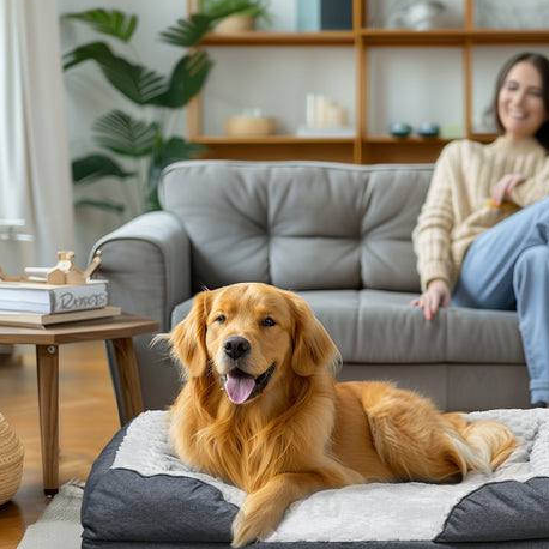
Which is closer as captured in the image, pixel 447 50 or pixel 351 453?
pixel 351 453

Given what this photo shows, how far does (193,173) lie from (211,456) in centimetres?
161

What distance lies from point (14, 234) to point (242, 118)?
1.46 meters

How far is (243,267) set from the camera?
3199 millimetres

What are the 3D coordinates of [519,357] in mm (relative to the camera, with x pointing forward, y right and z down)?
(2656, 657, 223)

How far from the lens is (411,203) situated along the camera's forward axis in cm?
334

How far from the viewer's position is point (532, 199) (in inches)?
120

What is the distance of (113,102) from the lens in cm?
542

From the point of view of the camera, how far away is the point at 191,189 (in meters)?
3.34

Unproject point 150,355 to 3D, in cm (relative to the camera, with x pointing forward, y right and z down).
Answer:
(274, -34, 22)

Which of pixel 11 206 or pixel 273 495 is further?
pixel 11 206

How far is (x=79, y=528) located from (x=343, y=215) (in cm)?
162

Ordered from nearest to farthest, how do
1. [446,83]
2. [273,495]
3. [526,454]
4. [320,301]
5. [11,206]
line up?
[273,495], [526,454], [320,301], [11,206], [446,83]

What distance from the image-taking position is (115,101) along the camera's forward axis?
5421 millimetres

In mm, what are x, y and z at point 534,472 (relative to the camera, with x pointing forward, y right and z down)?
(1862, 489, 374)

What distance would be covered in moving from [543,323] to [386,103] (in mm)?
2999

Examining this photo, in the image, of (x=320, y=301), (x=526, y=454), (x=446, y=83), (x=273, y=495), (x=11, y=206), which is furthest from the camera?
(x=446, y=83)

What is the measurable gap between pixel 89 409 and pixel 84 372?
778 millimetres

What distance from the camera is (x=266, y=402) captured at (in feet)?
6.35

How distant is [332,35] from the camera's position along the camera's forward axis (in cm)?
516

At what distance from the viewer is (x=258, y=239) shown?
329 cm

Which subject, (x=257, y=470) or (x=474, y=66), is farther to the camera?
(x=474, y=66)

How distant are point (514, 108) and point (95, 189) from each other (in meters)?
2.86
